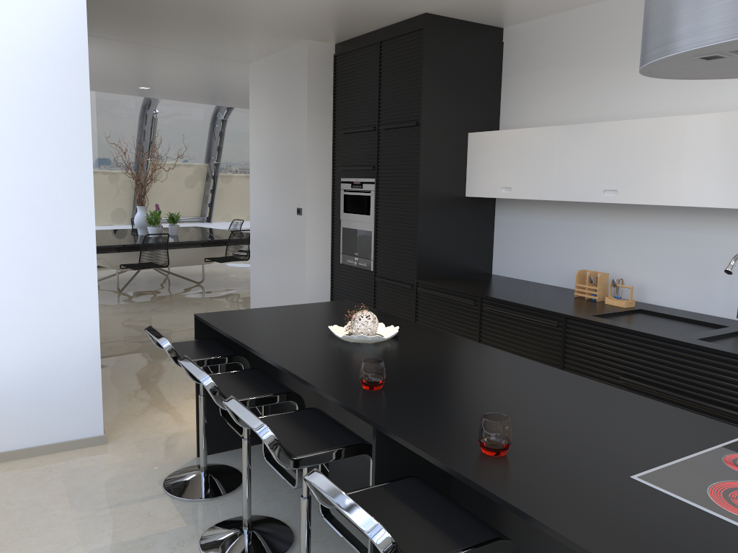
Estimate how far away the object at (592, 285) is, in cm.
434.7
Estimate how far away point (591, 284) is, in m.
4.333
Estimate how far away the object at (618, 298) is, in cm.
418.9
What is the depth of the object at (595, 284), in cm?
434.1
